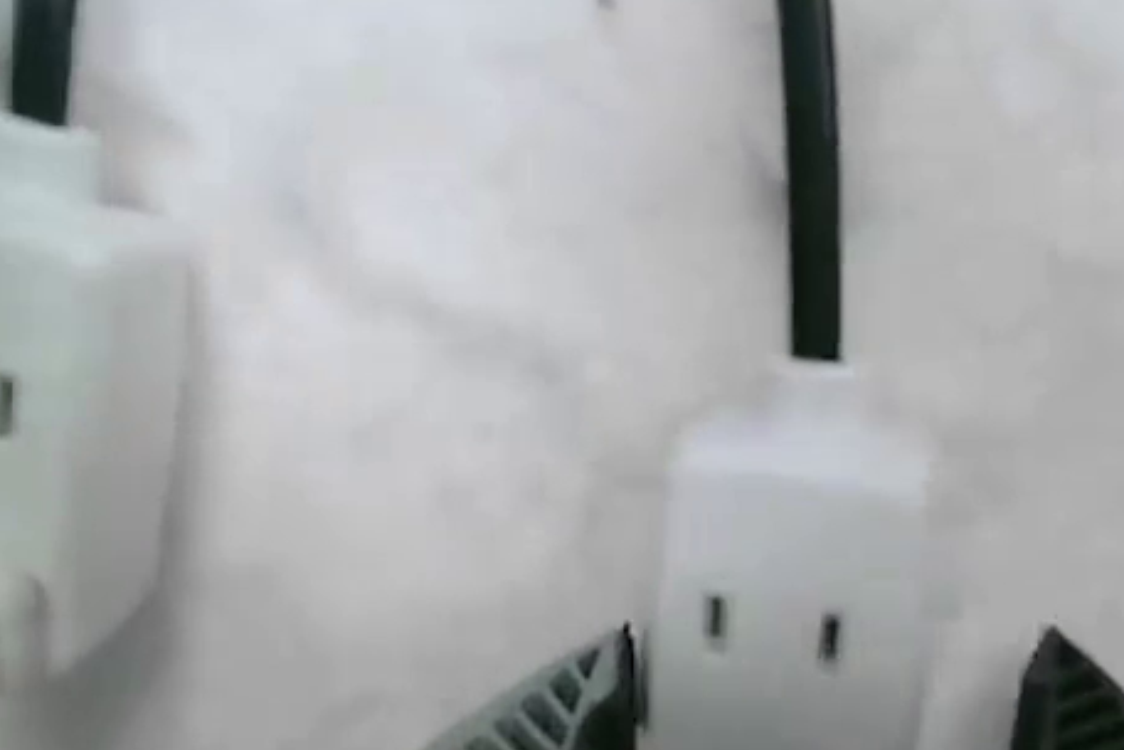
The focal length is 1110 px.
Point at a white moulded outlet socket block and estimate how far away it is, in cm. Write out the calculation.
Pixel: (787, 635)
Opposite edges: (659, 601), (927, 642)
Size in pixels = √((927 − 659)² + (642 − 601)²) = 271 px
Real size ≈ 2.7 cm
Distance from the camera = focal length × real size ÷ size in pixels = 1110 × 2.7 ÷ 271 = 11.1 cm
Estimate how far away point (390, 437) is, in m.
0.130
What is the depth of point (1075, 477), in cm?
12.8
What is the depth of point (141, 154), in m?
0.119
